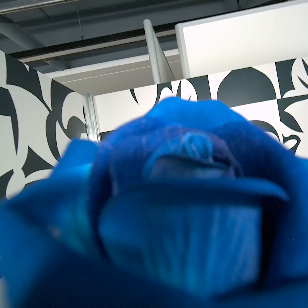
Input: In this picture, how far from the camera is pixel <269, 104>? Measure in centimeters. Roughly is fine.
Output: Approximately 60cm
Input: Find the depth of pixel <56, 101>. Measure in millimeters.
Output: Approximately 537mm
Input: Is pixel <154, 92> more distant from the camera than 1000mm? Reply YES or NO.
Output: NO
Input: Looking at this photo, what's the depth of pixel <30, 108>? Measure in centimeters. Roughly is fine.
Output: Approximately 45cm
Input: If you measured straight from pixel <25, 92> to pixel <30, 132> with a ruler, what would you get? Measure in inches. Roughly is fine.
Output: Approximately 3in
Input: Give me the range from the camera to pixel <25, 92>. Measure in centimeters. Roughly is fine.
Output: Approximately 44cm
